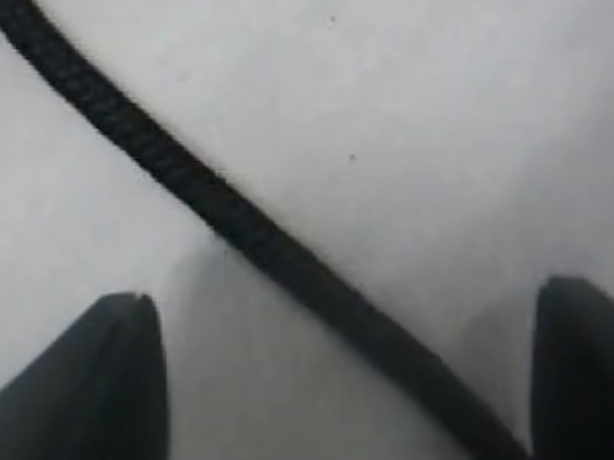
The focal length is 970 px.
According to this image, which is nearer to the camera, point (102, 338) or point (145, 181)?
point (102, 338)

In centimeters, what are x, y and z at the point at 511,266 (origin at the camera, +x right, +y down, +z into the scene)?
(2.9, 0.5, 13.8)

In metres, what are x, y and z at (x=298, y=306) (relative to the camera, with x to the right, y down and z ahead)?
(-0.001, 0.011, 0.140)

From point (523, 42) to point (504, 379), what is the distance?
48 mm

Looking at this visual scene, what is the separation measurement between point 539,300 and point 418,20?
4.6 cm

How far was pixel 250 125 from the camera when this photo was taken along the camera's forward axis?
0.462 feet

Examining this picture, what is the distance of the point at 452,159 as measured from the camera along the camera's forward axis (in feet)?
0.455

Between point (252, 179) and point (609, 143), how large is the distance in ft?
0.168

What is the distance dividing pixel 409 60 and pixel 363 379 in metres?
0.046

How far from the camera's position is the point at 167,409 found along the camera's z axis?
0.131m

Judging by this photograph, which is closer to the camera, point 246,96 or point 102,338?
point 102,338

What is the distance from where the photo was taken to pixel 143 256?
0.142m

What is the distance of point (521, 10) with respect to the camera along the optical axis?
13.9 cm

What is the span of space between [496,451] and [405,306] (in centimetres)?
2.3

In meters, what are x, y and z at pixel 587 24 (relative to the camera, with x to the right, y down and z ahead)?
(0.041, -0.030, 0.138)

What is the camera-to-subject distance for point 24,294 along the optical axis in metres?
0.143

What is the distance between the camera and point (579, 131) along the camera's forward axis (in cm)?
13.8

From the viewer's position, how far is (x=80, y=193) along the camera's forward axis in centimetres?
14.2

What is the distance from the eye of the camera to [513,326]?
13.8 centimetres

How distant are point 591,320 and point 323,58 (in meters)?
0.057
